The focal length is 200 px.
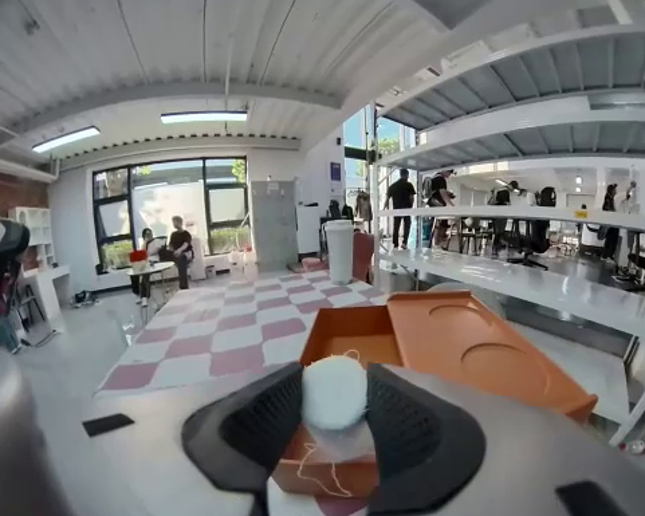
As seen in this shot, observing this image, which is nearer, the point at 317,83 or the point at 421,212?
the point at 421,212

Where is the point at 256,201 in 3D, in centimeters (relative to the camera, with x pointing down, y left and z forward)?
(-114.8, 134.3, 398.2)

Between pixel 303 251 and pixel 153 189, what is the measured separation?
3.62m

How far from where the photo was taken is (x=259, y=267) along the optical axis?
4204 millimetres

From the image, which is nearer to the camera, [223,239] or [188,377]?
[188,377]

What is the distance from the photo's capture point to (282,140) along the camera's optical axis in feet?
14.05

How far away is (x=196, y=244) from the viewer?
3663 millimetres

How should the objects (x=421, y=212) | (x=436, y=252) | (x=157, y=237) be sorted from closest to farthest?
(x=421, y=212) → (x=436, y=252) → (x=157, y=237)

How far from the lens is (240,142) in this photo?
394.4cm

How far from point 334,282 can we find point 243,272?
154.14 inches

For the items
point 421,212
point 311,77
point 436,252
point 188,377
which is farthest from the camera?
point 311,77

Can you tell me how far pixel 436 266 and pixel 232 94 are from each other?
3092mm

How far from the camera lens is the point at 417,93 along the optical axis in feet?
3.58

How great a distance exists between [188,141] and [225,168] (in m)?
1.00

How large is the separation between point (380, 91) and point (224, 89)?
6.637 ft

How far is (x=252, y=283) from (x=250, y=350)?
15.96 inches

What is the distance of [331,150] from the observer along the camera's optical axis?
489.3 cm

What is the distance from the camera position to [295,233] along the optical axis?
4.46 m

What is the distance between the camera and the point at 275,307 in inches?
18.88

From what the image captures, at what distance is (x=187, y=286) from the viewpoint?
3059mm

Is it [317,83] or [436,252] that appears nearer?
[436,252]

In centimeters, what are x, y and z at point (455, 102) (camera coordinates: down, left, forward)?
(-118.6, -97.6, 112.5)

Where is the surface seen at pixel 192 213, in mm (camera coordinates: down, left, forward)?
(-981, 2870, 4038)
